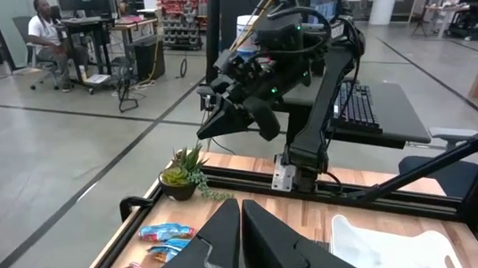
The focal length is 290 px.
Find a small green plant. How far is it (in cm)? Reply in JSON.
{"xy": [187, 161], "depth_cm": 74.5}
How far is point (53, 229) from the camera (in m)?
1.856
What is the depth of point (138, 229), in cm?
65.7
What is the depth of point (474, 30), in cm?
505.4
